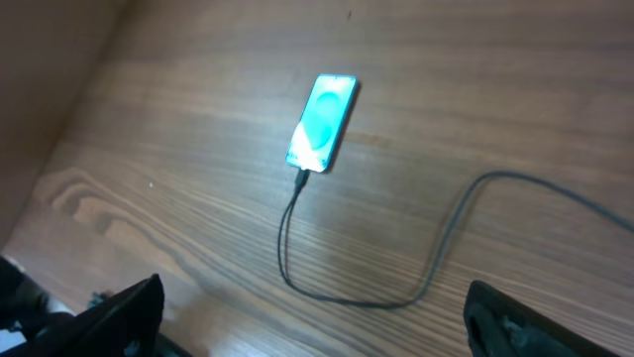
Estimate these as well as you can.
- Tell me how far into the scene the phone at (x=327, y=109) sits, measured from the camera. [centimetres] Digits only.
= 46.6
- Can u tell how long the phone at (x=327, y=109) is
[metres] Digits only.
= 0.148
